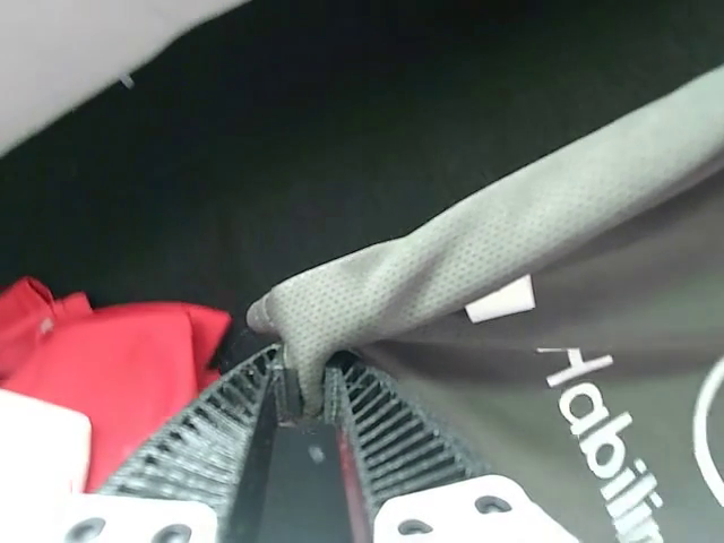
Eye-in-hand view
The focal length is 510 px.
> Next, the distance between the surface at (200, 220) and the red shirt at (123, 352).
It's about 9.9 centimeters.
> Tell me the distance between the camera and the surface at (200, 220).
Looks like 33.5 centimeters.
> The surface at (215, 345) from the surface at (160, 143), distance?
Close to 15.4 centimeters.
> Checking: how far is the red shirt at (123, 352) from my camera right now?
Depth: 27.6 centimeters.
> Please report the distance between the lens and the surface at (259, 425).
The depth is 10.0 centimeters.
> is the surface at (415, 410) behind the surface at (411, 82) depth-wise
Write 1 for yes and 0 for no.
0
